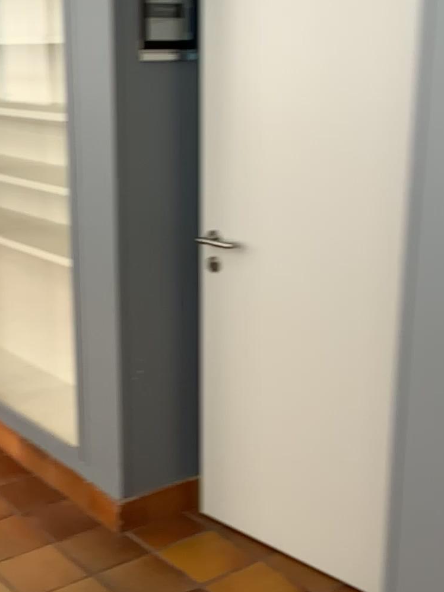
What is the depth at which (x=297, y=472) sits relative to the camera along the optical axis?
9.62ft

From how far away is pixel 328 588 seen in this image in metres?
2.85

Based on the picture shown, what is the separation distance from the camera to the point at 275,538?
3047 millimetres

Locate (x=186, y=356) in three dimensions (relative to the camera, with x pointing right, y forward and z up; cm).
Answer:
(-12, 326, -21)

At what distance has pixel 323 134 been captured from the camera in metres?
2.63

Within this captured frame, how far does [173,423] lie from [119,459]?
23cm

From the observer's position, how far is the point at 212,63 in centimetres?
287

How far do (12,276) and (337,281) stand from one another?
1.95 m

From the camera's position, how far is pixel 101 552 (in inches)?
120

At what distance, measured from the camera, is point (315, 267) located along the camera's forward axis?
2.74m

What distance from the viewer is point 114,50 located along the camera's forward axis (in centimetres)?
289

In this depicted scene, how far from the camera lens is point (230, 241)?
2952 millimetres

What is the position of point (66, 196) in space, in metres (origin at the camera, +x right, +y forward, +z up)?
(-0.51, 3.04, 0.32)

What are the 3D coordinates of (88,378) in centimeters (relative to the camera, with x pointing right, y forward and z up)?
(-45, 316, -28)
